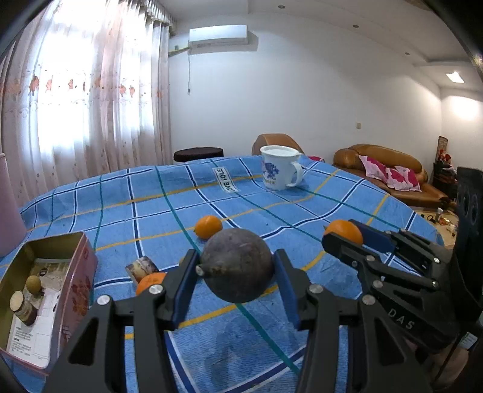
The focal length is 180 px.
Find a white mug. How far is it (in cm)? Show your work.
Position in the image: (279, 170)
Edges: (262, 169), (301, 164)
Span in pixels = √((301 − 262)² + (169 − 164)²) = 39 px
Real span ≈ 9.7 cm
Depth = focal length × real span ÷ span in pixels = 180 × 9.7 ÷ 39 = 44.8 cm
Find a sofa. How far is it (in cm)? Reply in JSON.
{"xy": [390, 155], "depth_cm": 198.0}
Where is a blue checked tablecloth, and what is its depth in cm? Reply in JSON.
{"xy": [151, 206], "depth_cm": 36.2}
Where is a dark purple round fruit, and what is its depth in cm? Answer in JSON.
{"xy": [238, 266], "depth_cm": 9.7}
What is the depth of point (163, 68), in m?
1.770
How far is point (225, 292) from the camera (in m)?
0.100
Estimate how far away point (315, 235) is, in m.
0.262
